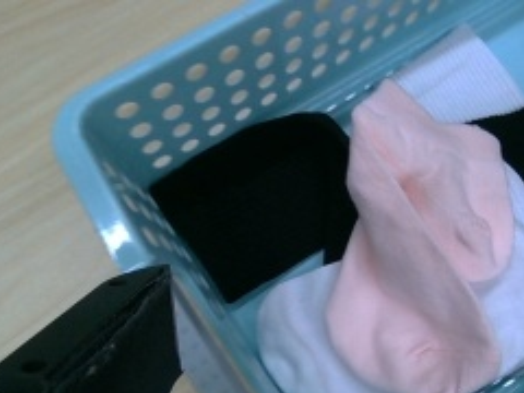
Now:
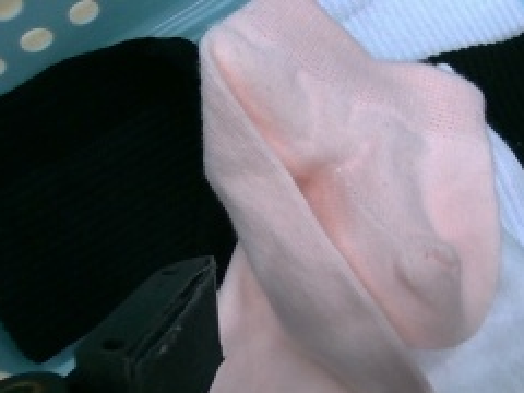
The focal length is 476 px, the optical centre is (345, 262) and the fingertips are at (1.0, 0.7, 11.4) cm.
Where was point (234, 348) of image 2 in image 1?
[352, 293]
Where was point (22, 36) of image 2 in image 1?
[239, 112]
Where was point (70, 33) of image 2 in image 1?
[258, 110]
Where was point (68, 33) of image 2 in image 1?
[257, 110]
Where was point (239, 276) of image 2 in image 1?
[356, 245]
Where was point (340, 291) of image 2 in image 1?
[424, 244]
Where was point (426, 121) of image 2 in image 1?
[468, 154]
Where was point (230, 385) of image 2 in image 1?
[347, 318]
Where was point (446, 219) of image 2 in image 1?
[482, 206]
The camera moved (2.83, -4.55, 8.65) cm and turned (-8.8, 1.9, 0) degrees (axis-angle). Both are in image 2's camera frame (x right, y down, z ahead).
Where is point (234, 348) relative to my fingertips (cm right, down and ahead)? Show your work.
Match in image 1: (352, 293)
Lens distortion: small
With the camera's turn undone = (352, 293) rotated by (8.8, -1.9, 0) degrees = (336, 220)
Disparity in y = 220 − 348 = -128 px
Pixels from centre = 220 − 262 = -42 px
Depth = (focal length × move down − pixels from centre × move ahead) / disparity = (476 × (-4.55) − (-42) × 8.65) / (-128) = (-2165.8 − (-363.3)) / (-128) = -1802.5 / (-128) = 14.1 cm
Right of the camera = (x − centre x) × depth / focal length = (234 − 345) × 14.1 / 476 = -3.3 cm
Down from the camera = (y − centre y) × depth / focal length = (348 − 262) × 14.1 / 476 = 2.5 cm
Offset = (right, down, depth) − fingertips = (-3.3, 2.5, 14.1) − (1.0, 0.7, 11.4) = (-4.3, 1.8, 2.7) cm
Between the fingers? no
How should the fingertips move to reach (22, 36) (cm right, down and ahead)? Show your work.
Match in image 1: (239, 112)
Lens distortion: small
With the camera's turn undone = (239, 112) rotated by (8.8, -1.9, 0) degrees = (215, 25)
Disparity in x = 215 − 22 = 193 px
Pixels from centre = 215 − 345 = -130 px
Depth = (focal length × move right − pixels from centre × move ahead) / disparity = (476 × 2.83 − (-130) × 8.65) / 193 = (1347.08 − (-1124.5)) / 193 = 2471.58 / 193 = 12.8 cm
Right of the camera ≈ -8.8 cm
Down from the camera ≈ -6.2 cm
Offset = (right, down, depth) − fingertips = (-8.8, -6.2, 12.8) − (1.0, 0.7, 11.4) = (-9.8, -6.9, 1.4) cm
Between the fingers? no
